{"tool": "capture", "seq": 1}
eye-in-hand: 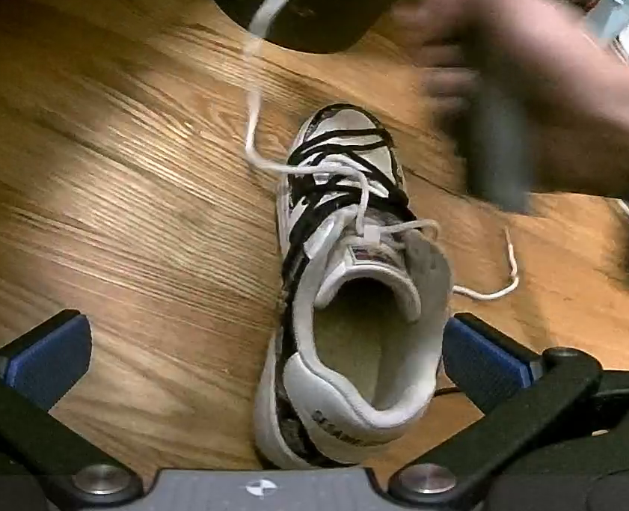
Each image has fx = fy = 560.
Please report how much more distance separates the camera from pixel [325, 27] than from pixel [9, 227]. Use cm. 17
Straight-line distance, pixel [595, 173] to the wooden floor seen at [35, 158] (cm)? 36
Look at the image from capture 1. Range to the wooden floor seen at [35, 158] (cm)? 37
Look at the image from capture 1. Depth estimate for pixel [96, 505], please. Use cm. 6
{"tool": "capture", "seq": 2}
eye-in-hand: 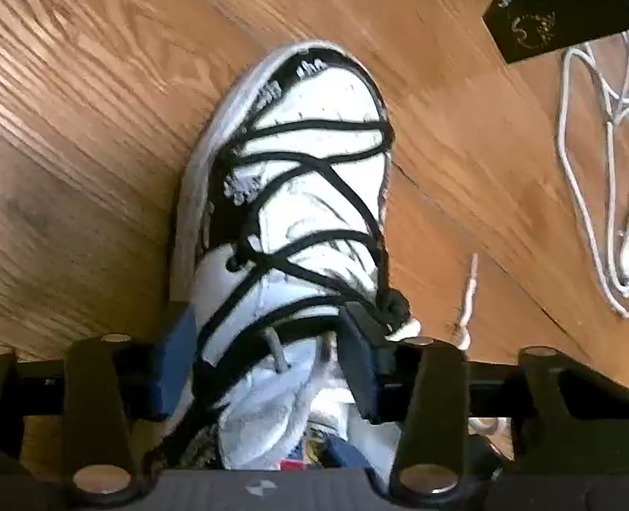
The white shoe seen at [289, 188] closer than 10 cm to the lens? no
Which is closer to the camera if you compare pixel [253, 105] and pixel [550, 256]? pixel [253, 105]
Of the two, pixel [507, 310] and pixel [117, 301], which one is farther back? pixel [507, 310]
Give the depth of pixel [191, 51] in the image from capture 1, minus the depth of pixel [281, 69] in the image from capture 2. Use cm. 24
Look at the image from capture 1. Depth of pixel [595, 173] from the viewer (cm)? 23
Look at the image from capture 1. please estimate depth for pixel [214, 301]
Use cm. 39
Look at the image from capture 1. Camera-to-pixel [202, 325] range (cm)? 37
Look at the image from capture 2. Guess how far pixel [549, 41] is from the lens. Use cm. 43
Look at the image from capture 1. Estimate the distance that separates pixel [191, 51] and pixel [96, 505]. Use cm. 48
